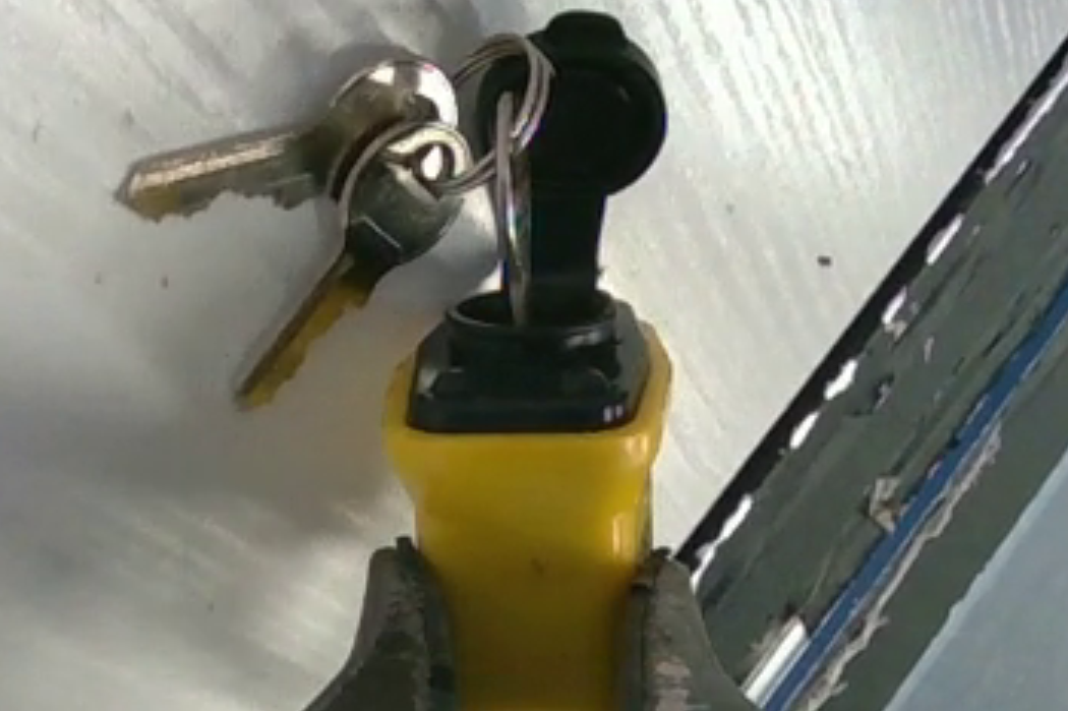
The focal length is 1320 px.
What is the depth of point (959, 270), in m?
0.26
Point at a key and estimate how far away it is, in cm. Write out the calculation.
Pixel: (273, 163)
Edges: (140, 215), (450, 87)
Apparent size = √((450 − 140)² + (215 − 87)²) = 335 px
Actual size ≈ 3.7 cm
Depth = focal length × actual size ÷ apparent size = 1320 × 3.7 ÷ 335 = 14.6 cm
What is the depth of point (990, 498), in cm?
31.8
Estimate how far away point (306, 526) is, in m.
0.17
